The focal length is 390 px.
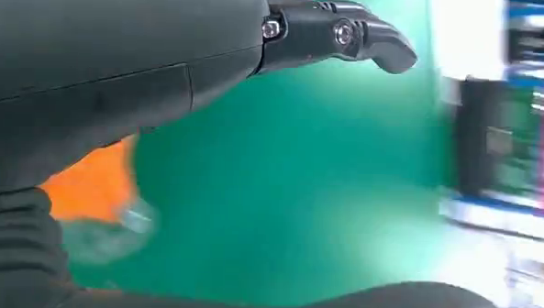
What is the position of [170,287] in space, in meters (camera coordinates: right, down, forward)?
(-0.097, 0.129, 0.389)

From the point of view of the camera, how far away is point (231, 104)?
42.7 cm

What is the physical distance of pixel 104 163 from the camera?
331 millimetres

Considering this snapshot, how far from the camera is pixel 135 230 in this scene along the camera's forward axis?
35.6cm

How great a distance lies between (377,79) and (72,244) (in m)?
0.51

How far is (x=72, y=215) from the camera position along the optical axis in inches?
12.42

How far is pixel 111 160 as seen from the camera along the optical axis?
33.6 centimetres

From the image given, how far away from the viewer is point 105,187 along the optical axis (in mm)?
333

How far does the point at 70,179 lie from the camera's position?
0.31 metres

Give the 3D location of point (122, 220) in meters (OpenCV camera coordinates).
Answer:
(-0.125, 0.056, 0.346)

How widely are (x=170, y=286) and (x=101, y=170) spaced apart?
0.14 meters

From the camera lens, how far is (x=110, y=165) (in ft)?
1.10
